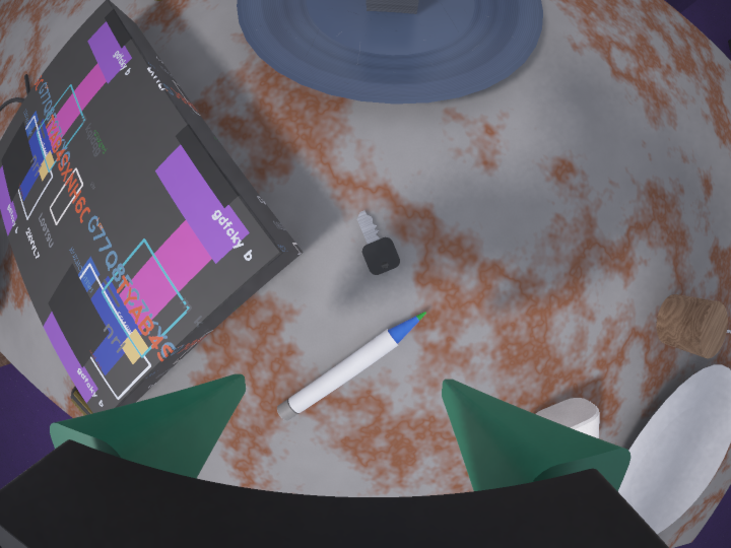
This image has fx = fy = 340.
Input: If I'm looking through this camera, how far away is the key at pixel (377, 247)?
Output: ~18.7 cm
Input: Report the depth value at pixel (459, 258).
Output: ~18.9 cm
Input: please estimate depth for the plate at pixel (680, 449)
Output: ~18.7 cm
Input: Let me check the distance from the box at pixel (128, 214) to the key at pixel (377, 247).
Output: ~14.0 cm
